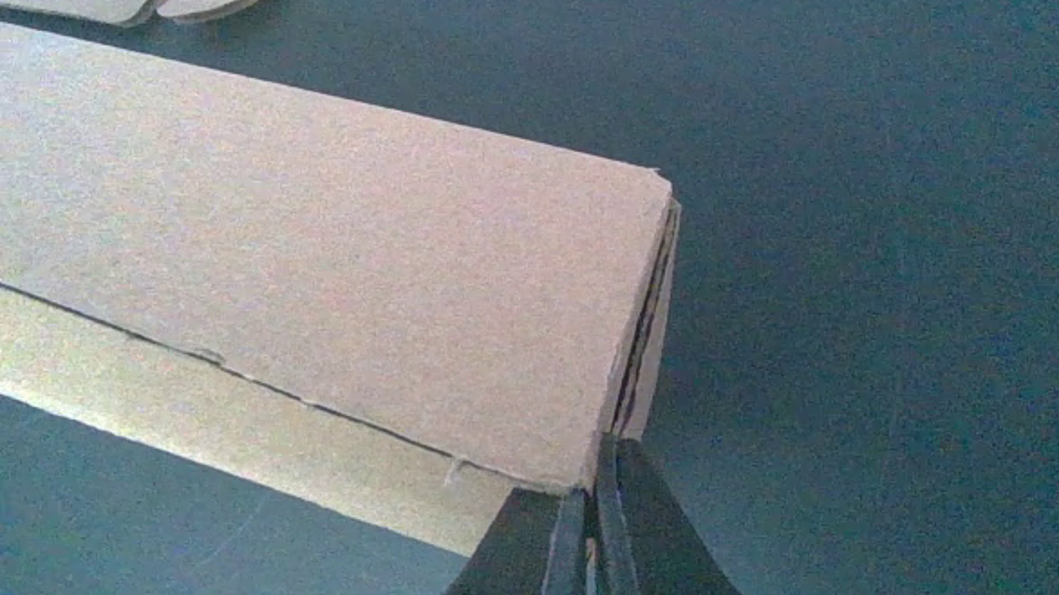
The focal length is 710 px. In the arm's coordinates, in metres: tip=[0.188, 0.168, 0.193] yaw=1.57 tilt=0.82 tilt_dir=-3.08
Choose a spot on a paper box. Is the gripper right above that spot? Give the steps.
Paper box: pixel (364, 263)
Where the gripper would land: (591, 474)
Offset right in the picture ≈ -0.032 m
Offset up in the picture ≈ 0.029 m
Picture right, in the arm's axes = (cos(yaw), sin(yaw)) = (cos(1.57), sin(1.57)) = (0.001, 1.000)
Picture up, in the arm's axes = (-sin(yaw), cos(yaw)) = (-1.000, 0.001)
Move = offset right * picture right + offset up * picture up = -0.032 * (0.001, 1.000) + 0.029 * (-1.000, 0.001) = (-0.029, -0.032) m
New position = tip + move = (0.188, 0.168) + (-0.029, -0.032) = (0.159, 0.136) m
Distance to move = sqrt((-0.029)^2 + (-0.032)^2) = 0.043 m
Lined up (within 0.02 m)? 0.043 >= 0.02, so no
